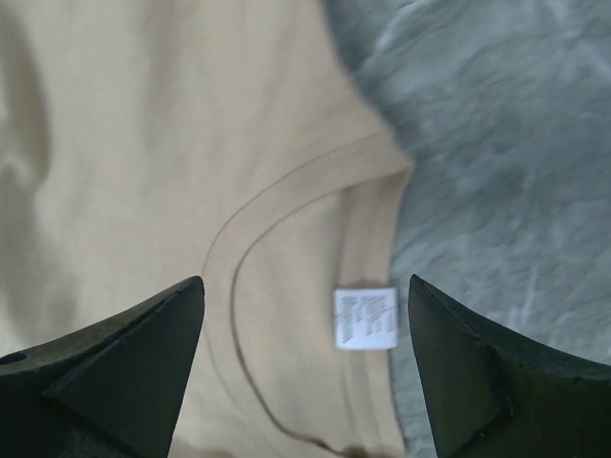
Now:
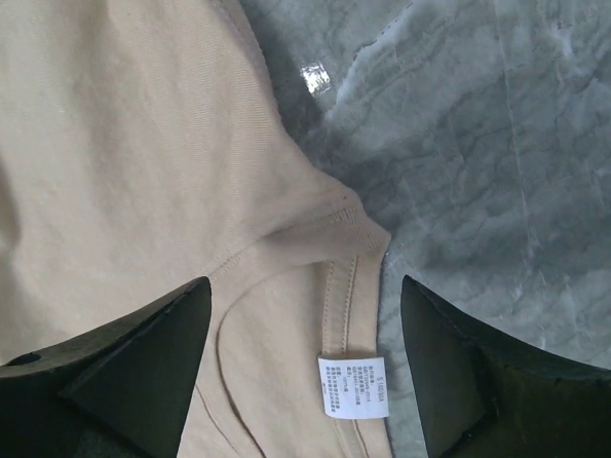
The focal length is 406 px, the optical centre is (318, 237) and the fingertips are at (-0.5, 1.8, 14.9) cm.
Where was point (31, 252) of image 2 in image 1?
[57, 188]
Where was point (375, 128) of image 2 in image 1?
[407, 75]
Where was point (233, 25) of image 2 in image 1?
out of view
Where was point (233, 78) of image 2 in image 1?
[294, 21]
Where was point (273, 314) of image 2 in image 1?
[295, 247]
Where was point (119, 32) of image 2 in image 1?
out of view
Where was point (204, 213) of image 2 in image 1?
[245, 147]
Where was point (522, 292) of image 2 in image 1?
[519, 223]
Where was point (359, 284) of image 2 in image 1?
[381, 216]
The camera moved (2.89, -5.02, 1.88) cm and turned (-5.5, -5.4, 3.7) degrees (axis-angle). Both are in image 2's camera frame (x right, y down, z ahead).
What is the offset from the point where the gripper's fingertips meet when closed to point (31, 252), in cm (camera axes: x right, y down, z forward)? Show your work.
Same point in image 1: (57, 188)
Lens distortion: small
With the camera's turn undone = (57, 188) rotated by (5.5, 5.4, -3.7) degrees = (101, 167)
Shift in y = 167 − 252 = -85 px
Pixels from centre = 167 − 237 = -70 px
Depth = (focal length × move down − pixels from centre × move ahead) ÷ shift = (406 × (-5.02) − (-70) × 1.88) ÷ (-85) = (-2038.12 − (-131.6)) ÷ (-85) = -1906.52 ÷ (-85) = 22.4 cm
Right of the camera ≈ -16.0 cm
Down from the camera ≈ 0.8 cm
From the fingertips = (right, down, depth) − fingertips = (-16.0, 0.8, 22.4) − (-0.5, 1.8, 14.9) = (-15.5, -1.0, 7.5) cm
Would closing now pinch that exact spot? no
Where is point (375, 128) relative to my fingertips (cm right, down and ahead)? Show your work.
Same point in image 1: (407, 75)
Lens distortion: small
With the camera's turn undone = (407, 75) rotated by (5.5, 5.4, -3.7) degrees = (440, 16)
Shift in y = 16 − 128 = -112 px
Pixels from centre = 16 − 237 = -221 px
Depth = (focal length × move down − pixels from centre × move ahead) ÷ shift = (406 × (-5.02) − (-221) × 1.88) ÷ (-112) = (-2038.12 − (-415.48)) ÷ (-112) = -1622.64 ÷ (-112) = 14.5 cm
Right of the camera = (x − centre x) × depth ÷ focal length = (375 − 318) × 14.5 ÷ 406 = 2.0 cm
Down from the camera = (y − centre y) × depth ÷ focal length = (128 − 237) × 14.5 ÷ 406 = -3.9 cm
From the fingertips = (right, down, depth) − fingertips = (2.0, -3.9, 14.5) − (-0.5, 1.8, 14.9) = (2.5, -5.7, -0.4) cm
Would closing now pinch that exact spot? no
